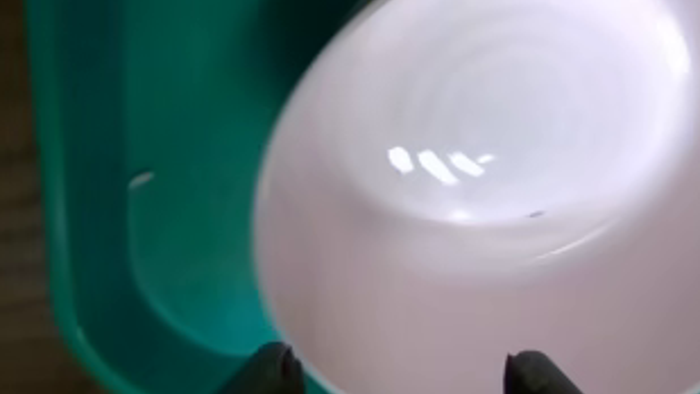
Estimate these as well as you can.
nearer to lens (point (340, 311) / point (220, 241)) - Point (340, 311).
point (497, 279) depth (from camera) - 0.19m.
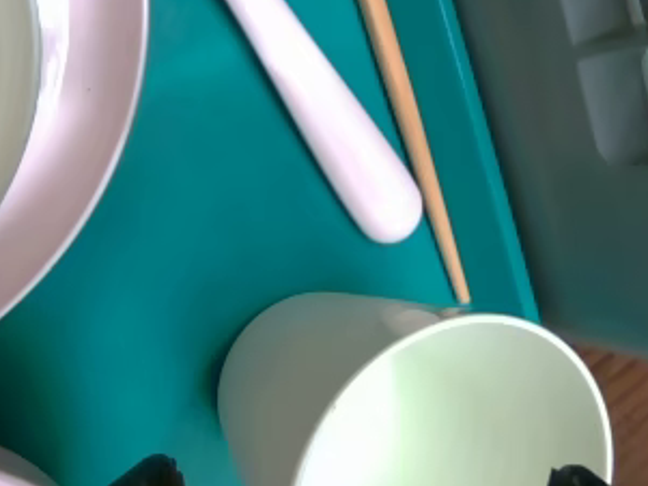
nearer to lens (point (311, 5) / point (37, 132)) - Point (37, 132).
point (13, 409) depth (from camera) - 0.18m.
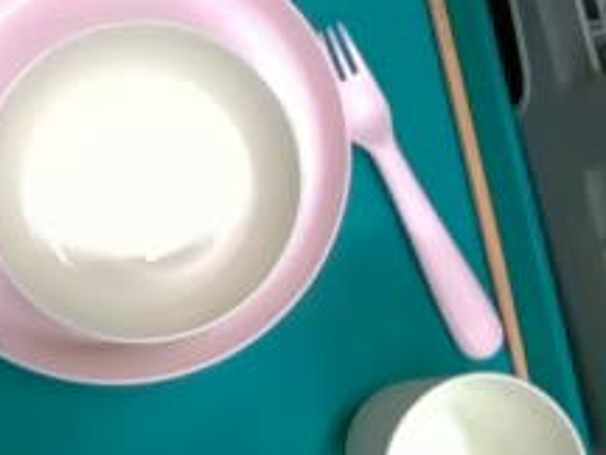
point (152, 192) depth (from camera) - 0.38m.
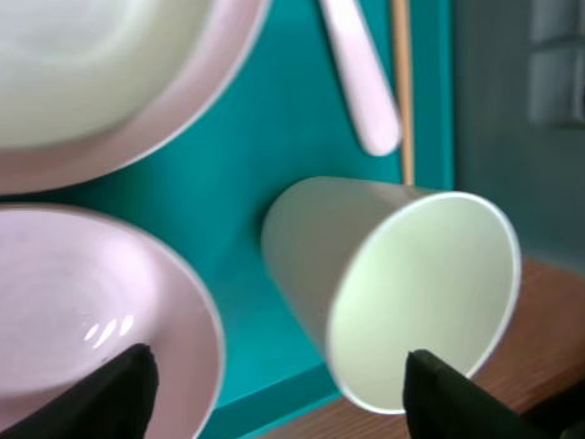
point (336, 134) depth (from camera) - 0.19m.
